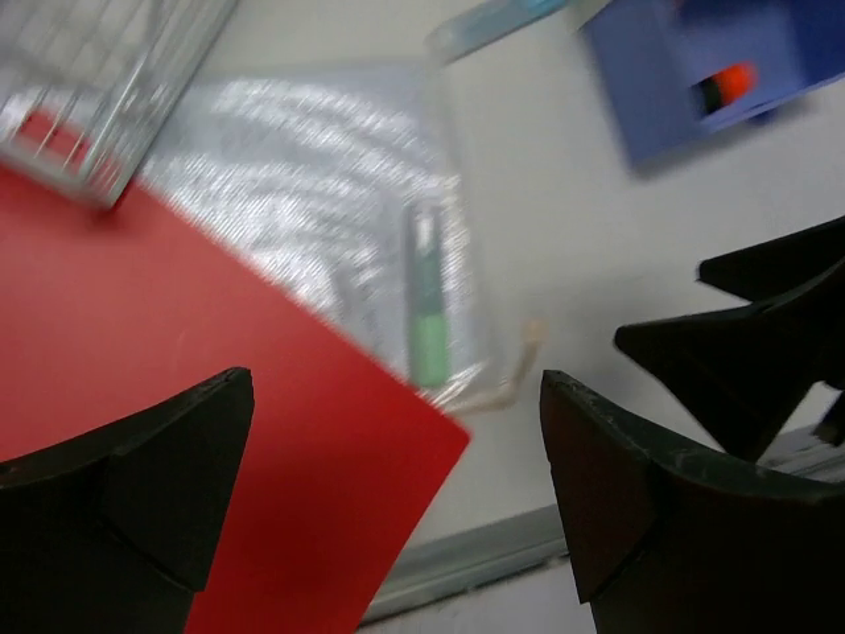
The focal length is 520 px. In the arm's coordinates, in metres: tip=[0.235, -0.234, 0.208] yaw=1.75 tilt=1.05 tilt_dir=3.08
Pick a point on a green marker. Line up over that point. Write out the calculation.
Green marker: pixel (427, 316)
Where the gripper would land: (292, 380)
Gap right in the picture ~ 0.080 m
Gap up in the picture ~ 0.041 m
Picture right, in the arm's axes = (cos(yaw), sin(yaw)) = (cos(1.75), sin(1.75)) = (-0.178, 0.984)
Picture up, in the arm's axes = (-sin(yaw), cos(yaw)) = (-0.984, -0.178)
Move = gap right * picture right + gap up * picture up = 0.080 * (-0.178, 0.984) + 0.041 * (-0.984, -0.178) = (-0.055, 0.071) m
Goal = tip + move = (0.235, -0.234) + (-0.055, 0.071) = (0.180, -0.163) m
Length of the move = sqrt((-0.055)**2 + 0.071**2) = 0.090 m
Lined up before the move (within 0.02 m)? 0.090 >= 0.02, so no
